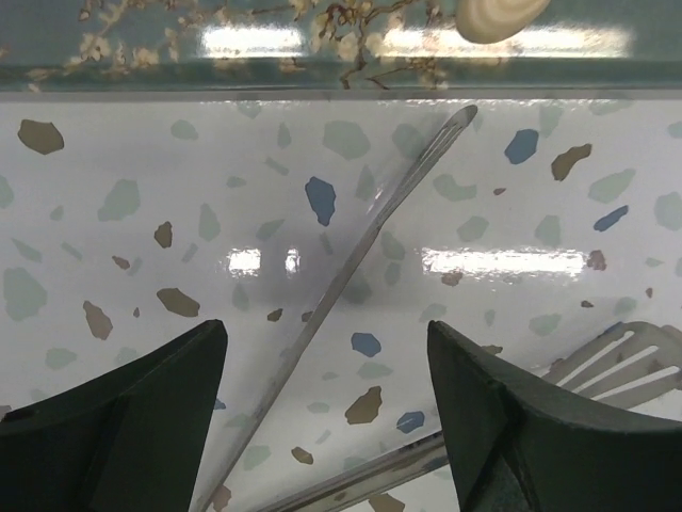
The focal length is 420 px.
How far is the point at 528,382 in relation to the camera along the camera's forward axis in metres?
0.09

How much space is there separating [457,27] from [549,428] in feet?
0.49

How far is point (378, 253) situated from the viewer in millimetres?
191

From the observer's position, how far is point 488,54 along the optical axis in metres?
0.16

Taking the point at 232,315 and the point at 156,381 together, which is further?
the point at 232,315

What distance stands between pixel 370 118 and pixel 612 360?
167 millimetres

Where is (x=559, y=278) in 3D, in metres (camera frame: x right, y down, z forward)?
(0.099, 0.009, 0.194)

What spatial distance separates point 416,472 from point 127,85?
0.23 m

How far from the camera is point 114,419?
0.08 metres

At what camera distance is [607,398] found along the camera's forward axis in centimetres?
20.6

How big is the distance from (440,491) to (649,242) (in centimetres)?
16.7

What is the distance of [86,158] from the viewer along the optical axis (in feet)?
0.59

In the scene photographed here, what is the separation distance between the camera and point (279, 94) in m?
0.17

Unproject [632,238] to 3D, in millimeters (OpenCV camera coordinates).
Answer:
(130, -10, 188)

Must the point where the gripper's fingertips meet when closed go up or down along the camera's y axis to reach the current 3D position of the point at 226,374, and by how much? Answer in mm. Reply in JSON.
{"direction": "down", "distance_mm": 34}

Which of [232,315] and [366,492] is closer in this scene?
[232,315]

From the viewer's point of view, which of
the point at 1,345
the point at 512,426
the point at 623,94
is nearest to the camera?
the point at 512,426

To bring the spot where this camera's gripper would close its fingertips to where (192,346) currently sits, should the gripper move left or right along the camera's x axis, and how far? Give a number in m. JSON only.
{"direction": "left", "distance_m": 0.035}

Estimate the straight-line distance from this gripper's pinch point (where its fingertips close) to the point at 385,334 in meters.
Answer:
0.06

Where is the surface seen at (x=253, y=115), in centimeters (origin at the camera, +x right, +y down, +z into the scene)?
(-4.0, -6.0, 17.4)

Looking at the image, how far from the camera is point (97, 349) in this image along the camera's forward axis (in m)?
0.21

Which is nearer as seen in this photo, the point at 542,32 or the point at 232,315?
the point at 542,32

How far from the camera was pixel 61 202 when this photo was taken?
0.606 ft

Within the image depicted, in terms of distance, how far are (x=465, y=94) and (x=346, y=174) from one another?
0.06 meters

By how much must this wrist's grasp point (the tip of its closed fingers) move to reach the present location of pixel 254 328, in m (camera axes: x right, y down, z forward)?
(-0.037, 0.009, 0.054)

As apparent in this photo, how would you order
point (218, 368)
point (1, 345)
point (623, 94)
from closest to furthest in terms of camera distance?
point (218, 368)
point (623, 94)
point (1, 345)

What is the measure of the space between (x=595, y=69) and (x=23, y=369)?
0.972 ft
